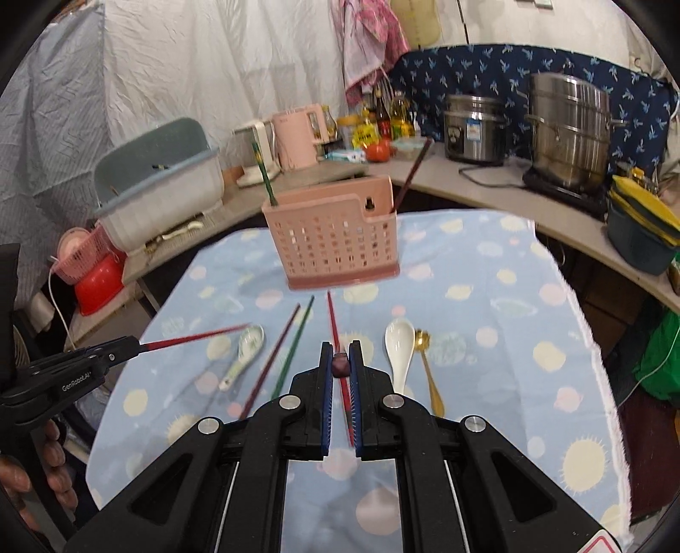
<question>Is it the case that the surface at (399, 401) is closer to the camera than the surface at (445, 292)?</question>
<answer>yes</answer>
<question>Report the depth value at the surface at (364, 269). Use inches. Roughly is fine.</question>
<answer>approximately 16 inches</answer>
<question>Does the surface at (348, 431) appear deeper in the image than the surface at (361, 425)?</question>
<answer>yes</answer>
